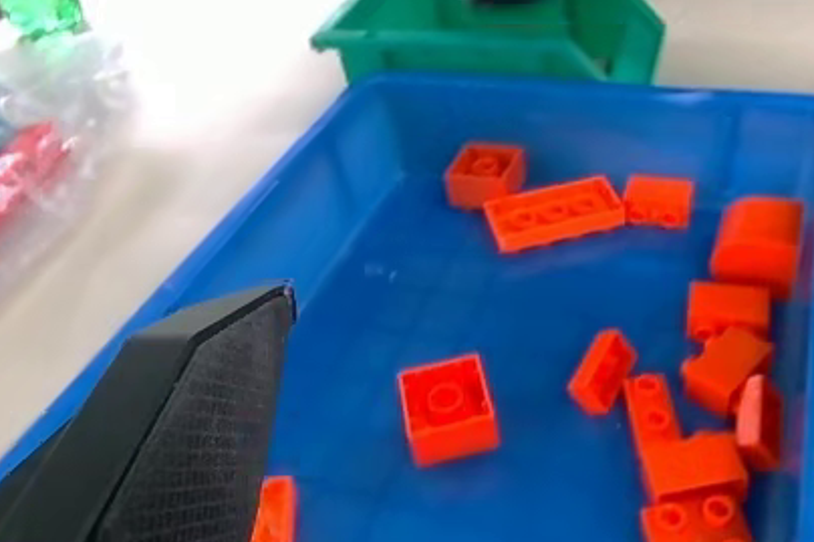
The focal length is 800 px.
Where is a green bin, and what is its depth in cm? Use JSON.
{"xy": [595, 29], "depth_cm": 48.0}
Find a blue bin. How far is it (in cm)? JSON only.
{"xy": [514, 540], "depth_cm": 25.6}
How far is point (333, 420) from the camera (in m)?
0.30
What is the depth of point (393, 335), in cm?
33.3
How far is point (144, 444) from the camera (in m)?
0.06
